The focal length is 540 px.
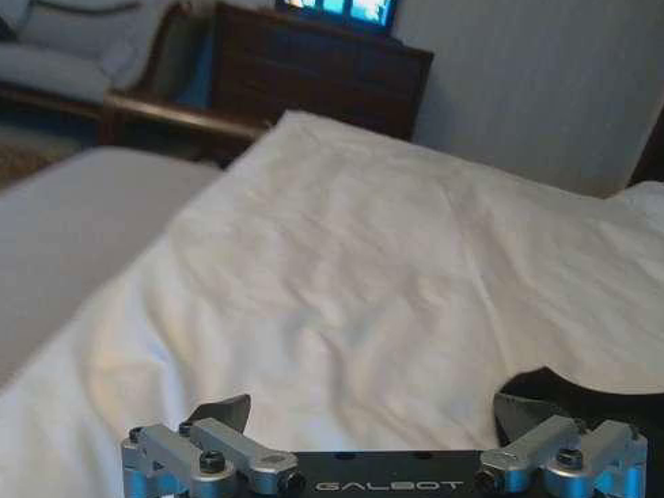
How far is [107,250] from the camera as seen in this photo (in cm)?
93.6

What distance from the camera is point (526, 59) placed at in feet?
10.693

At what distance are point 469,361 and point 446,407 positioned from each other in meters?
0.086

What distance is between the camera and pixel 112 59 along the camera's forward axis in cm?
285.6

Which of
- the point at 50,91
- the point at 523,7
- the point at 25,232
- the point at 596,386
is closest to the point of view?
the point at 596,386

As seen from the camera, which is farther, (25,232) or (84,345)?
(25,232)

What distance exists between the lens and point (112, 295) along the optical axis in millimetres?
525

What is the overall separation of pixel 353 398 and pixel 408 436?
54 mm

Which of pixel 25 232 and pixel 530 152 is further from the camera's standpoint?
pixel 530 152

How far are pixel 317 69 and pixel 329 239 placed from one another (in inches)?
92.07

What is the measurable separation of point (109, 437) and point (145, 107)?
54.76 inches

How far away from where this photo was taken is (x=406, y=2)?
3177mm

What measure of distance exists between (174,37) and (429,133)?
1606 mm

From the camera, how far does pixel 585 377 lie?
1.761 feet

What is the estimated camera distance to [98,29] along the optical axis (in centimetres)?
320.4

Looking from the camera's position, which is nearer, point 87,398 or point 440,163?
point 87,398

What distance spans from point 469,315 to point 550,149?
10.479ft

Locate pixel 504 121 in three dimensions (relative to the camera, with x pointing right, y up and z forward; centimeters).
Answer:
(108.4, 79.9, 339.4)

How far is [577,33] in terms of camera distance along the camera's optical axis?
319.5 centimetres

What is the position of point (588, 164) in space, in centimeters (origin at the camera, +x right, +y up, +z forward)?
(166.6, 54.5, 347.1)

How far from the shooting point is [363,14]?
10.466 ft

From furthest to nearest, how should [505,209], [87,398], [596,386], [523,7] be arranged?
[523,7], [505,209], [596,386], [87,398]

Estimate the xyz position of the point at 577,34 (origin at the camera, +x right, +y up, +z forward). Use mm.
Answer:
(1451, 1265, 3198)
